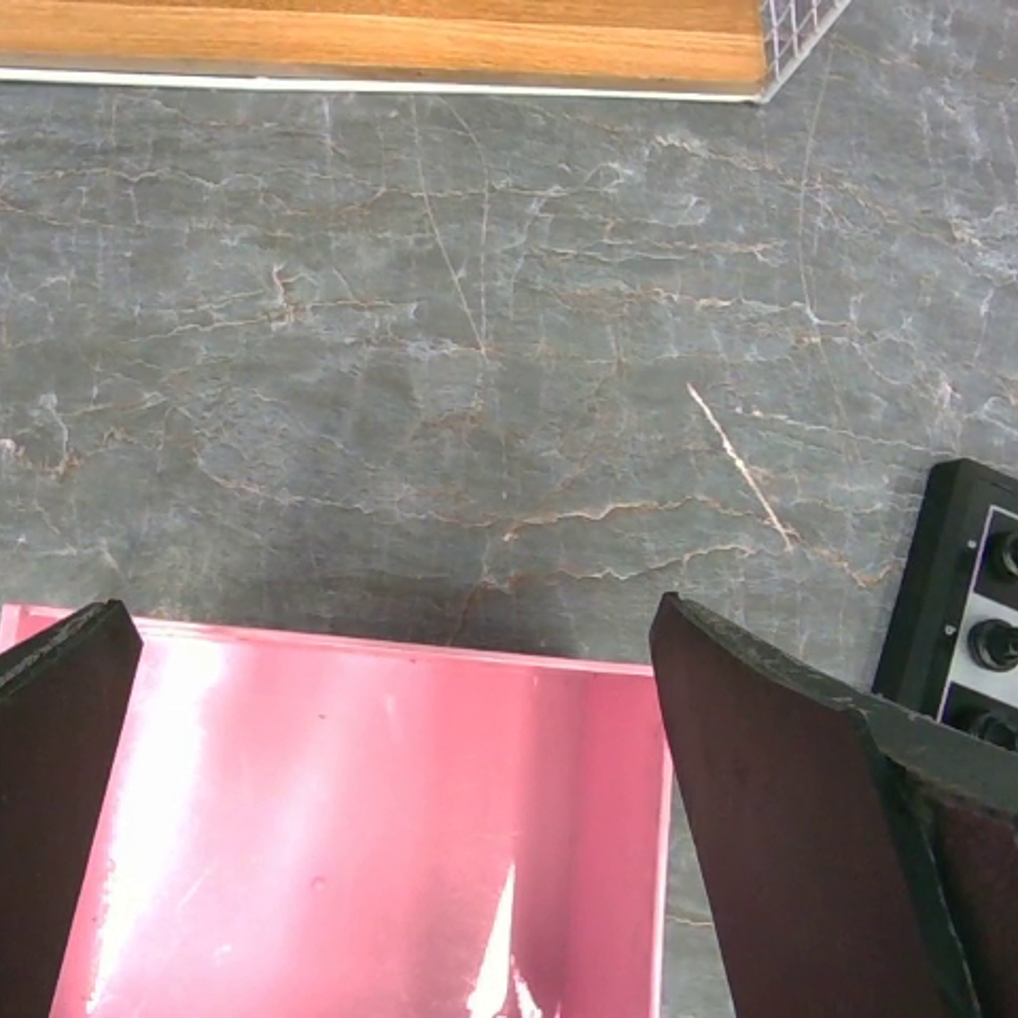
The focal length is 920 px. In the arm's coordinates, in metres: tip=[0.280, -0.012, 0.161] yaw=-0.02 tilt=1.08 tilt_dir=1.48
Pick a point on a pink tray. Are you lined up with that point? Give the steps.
Pink tray: at (384, 832)
Going straight down, the gripper lands at: (353, 649)
Error right in the picture ≈ 0.016 m
Error up in the picture ≈ -0.054 m
Picture right, in the arm's axes = (cos(yaw), sin(yaw)) = (cos(-0.02), sin(-0.02)) = (1.000, -0.020)
Picture up, in the arm's axes = (-sin(yaw), cos(yaw)) = (0.020, 1.000)
Move = error right * picture right + error up * picture up = 0.016 * (1.000, -0.020) + (-0.054) * (0.020, 1.000) = (0.015, -0.054) m
Goal = tip + move = (0.280, -0.012) + (0.015, -0.054) = (0.295, -0.066) m
Distance to move = sqrt(0.015^2 + (-0.054)^2) = 0.056 m
Lined up (within 0.02 m)? 0.056 >= 0.02, so no
